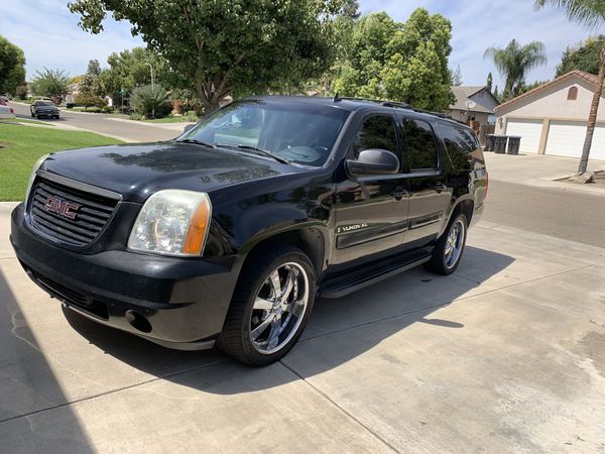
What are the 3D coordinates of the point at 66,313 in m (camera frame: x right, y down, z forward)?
(-1.86, 0.68, 3.85)

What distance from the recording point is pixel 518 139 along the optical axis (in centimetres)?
2930

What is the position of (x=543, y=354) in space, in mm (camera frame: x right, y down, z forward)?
(2012, 1063, 4090)

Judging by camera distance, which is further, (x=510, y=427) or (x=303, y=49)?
(x=303, y=49)

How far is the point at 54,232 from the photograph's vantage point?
122 inches

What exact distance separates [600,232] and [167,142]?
915cm

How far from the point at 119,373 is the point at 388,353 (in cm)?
196

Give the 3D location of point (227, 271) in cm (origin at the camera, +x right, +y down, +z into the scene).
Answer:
(-44, 26, 285)

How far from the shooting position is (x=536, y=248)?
8055mm

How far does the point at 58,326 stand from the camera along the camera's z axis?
143 inches

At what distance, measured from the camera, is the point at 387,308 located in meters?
4.75

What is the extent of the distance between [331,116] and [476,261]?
3.78m

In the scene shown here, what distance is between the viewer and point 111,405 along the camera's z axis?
9.18 feet

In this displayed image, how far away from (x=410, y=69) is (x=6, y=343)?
31.8m

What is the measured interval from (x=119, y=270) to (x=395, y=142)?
9.45 feet

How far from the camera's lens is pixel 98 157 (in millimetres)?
3412

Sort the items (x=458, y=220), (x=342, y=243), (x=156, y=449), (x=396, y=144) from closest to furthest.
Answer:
1. (x=156, y=449)
2. (x=342, y=243)
3. (x=396, y=144)
4. (x=458, y=220)

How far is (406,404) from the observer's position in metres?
3.15

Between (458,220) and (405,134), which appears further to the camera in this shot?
(458,220)

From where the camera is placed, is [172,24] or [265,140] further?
[172,24]

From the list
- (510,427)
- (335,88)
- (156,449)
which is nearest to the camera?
(156,449)

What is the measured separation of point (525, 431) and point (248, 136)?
2989mm

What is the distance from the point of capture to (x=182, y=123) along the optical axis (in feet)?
152
